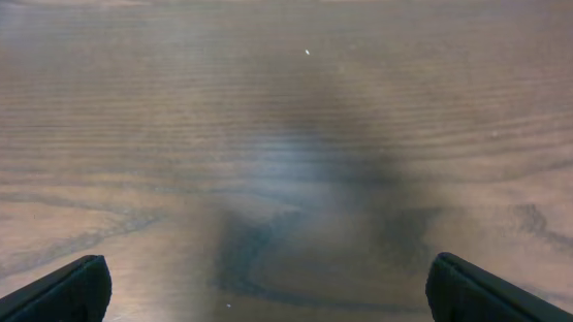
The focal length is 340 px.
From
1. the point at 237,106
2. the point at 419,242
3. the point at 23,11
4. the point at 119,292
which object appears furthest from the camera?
the point at 23,11

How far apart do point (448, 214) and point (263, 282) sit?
112 millimetres

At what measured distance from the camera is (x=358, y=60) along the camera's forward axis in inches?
9.72

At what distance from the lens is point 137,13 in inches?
10.19

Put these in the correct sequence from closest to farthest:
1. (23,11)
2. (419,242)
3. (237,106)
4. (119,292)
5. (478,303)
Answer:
(478,303), (119,292), (419,242), (237,106), (23,11)

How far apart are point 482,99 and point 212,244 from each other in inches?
8.00

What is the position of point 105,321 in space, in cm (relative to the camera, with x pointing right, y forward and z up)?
(-8.9, 16.0, -7.9)

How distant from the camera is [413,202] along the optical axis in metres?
0.20

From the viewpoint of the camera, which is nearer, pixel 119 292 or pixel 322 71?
pixel 119 292

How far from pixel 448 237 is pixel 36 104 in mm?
272

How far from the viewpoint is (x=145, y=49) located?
0.793ft

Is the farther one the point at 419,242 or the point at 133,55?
the point at 133,55

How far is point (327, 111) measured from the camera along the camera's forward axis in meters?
0.22

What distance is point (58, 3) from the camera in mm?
260

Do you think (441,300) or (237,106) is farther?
(237,106)

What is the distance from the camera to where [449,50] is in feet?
0.84

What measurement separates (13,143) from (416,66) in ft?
0.91

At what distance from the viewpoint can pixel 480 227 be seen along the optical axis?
0.19 m

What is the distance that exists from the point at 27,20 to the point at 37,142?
4.77 inches

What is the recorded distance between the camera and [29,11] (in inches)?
10.01

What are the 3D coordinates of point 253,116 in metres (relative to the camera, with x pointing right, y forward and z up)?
(-0.022, 0.220, 0.030)

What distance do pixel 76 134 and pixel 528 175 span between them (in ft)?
0.93

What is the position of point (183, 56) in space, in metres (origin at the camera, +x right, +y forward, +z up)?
(-0.076, 0.240, 0.077)
